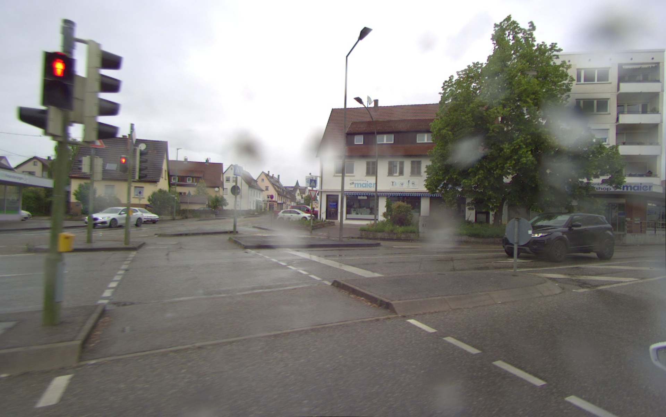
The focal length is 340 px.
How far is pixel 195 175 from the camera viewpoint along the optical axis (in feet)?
206

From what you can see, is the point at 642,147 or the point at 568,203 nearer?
the point at 568,203

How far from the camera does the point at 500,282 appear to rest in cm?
658

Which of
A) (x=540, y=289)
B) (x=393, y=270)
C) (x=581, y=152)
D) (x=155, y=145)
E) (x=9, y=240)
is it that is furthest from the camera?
(x=155, y=145)

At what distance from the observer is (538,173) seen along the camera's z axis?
72.6ft

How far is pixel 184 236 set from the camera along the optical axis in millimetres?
16015

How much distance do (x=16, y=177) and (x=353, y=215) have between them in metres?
27.3

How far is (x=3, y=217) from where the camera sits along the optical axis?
26.5 metres

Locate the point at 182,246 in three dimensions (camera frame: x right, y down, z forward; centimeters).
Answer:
(-546, 123, 1219)

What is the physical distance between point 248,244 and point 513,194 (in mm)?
17688

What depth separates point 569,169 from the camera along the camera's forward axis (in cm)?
2409

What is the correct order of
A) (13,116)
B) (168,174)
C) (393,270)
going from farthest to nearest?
(168,174) → (393,270) → (13,116)

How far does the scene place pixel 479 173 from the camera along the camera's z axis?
2119 cm

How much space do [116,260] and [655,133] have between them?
4251cm

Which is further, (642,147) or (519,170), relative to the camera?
(642,147)

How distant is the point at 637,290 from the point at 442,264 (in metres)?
4.01

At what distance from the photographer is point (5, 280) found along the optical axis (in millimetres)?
6199

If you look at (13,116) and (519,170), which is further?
(519,170)

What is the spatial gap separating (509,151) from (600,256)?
985cm

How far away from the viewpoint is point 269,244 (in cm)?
1326

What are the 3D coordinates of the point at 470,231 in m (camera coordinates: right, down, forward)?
(8.22, 1.22, 20.82)

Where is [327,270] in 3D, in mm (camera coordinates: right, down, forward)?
(-183, 1366, 8197)

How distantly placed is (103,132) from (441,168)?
2155cm
